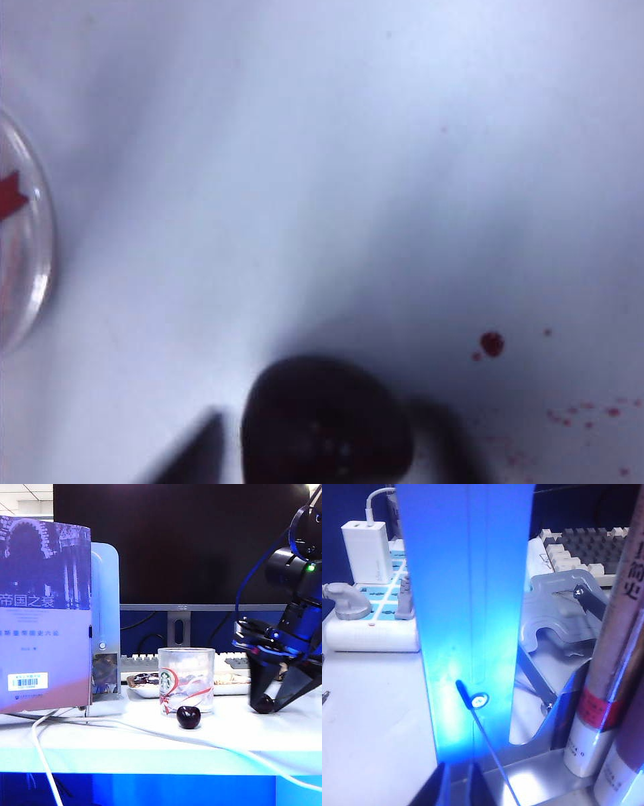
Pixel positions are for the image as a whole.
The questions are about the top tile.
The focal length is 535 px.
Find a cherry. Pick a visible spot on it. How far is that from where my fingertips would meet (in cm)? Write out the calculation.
Where the fingertips would meet: at (329, 408), depth ~ 9.6 cm
Cherry: at (327, 421), depth ~ 9.0 cm
Ahead = object depth - fingertip depth = 9.0 - 9.6 = -0.6 cm
Right of the fingertips ~ 0.0 cm
Down from the fingertips ~ 0.0 cm
Distance = sqrt(ahead**2 + right**2 + down**2) = sqrt((-0.6)**2 + 0.0**2 + 0.0**2) = 0.6 cm
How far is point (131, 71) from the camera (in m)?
0.119
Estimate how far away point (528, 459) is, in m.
0.105
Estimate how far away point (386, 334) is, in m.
0.110
